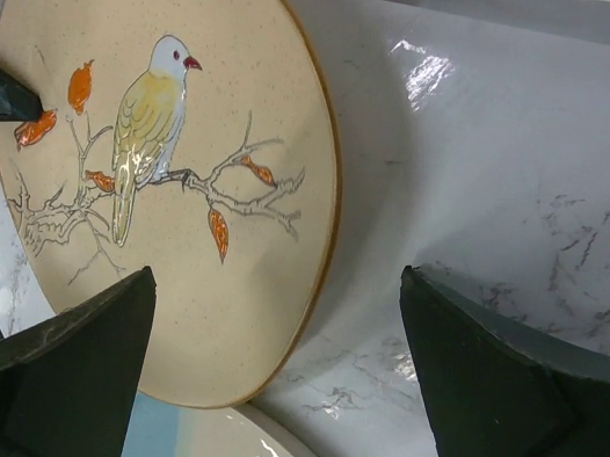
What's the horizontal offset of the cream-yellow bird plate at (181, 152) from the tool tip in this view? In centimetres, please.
Left 3.9 centimetres.
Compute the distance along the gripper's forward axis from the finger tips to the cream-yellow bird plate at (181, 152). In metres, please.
0.061 metres.
